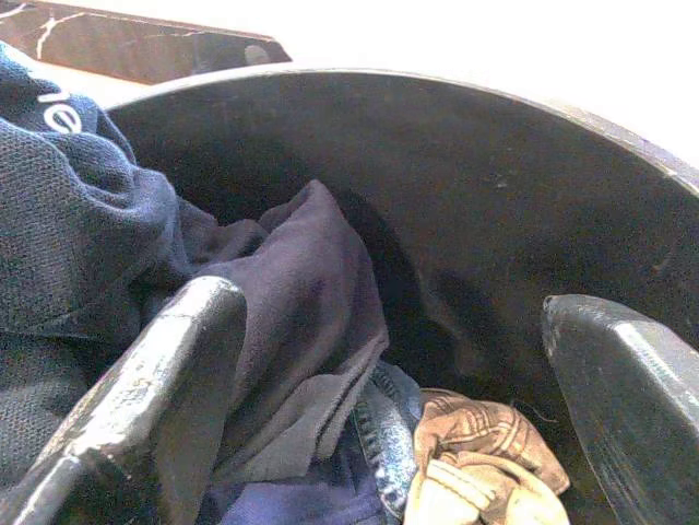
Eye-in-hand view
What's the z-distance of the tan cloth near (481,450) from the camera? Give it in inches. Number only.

8.1

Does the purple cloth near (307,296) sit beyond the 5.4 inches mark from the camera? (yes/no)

Yes.

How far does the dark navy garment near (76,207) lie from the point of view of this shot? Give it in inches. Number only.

3.8

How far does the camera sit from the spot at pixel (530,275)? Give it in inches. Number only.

8.6

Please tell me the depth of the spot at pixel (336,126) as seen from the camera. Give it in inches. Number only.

8.0

